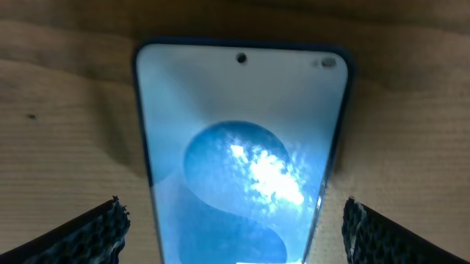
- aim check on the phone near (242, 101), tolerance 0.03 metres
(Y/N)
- N
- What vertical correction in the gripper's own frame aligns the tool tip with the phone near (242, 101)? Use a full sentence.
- The TCP, moving up or down in the gripper frame to center on the phone near (242, 101), needs to go 0.044 metres up.
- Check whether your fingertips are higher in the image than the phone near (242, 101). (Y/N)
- N.
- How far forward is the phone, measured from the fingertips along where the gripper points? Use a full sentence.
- To be level with the phone, the gripper must still advance 0.012 metres.
